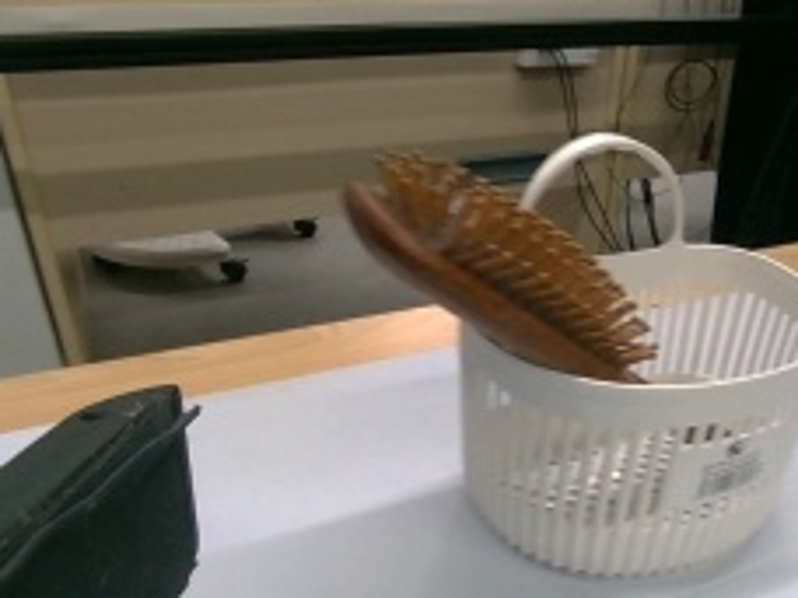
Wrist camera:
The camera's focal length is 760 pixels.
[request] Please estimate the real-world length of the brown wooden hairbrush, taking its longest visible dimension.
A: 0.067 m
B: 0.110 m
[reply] B
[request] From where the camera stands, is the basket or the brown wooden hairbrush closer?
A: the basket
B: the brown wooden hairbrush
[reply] B
